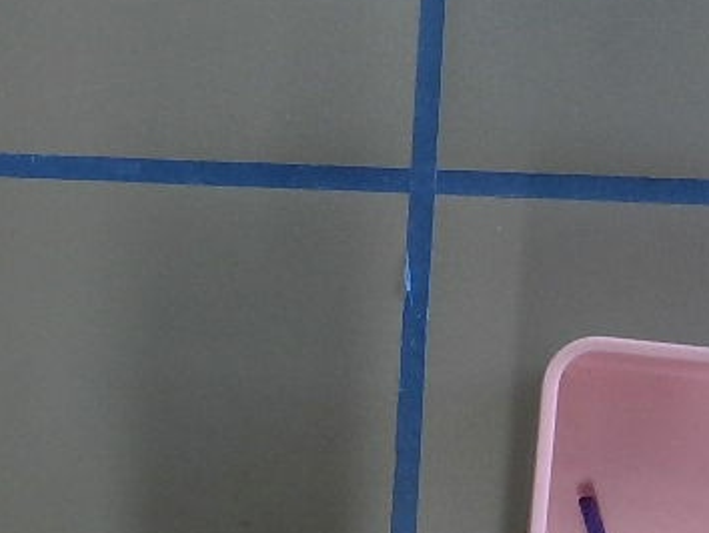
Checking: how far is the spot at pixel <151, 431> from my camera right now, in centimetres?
37.6 cm
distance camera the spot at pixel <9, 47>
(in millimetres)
392 mm
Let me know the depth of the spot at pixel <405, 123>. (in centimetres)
37.2 cm
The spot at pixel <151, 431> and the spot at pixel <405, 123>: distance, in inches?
6.4 in
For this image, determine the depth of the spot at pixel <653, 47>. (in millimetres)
363 mm
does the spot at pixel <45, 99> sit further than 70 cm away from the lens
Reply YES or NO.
NO
